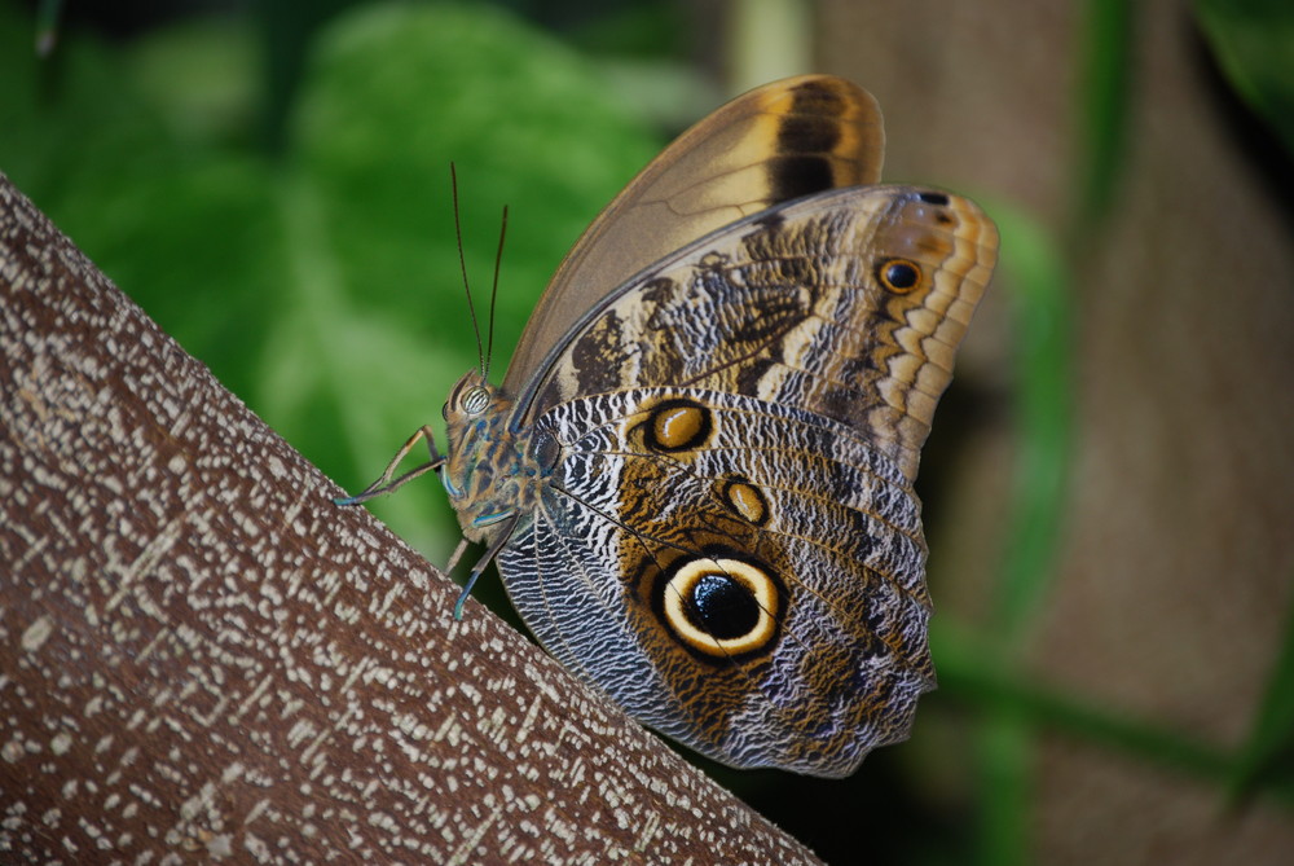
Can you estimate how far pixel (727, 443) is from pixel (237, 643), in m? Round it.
0.08 m
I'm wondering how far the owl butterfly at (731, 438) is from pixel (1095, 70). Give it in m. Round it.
0.14 m
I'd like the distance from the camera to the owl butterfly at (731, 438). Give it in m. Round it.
0.23 m
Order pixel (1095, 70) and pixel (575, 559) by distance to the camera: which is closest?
Pixel (575, 559)
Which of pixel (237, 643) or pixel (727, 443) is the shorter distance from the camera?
Pixel (237, 643)
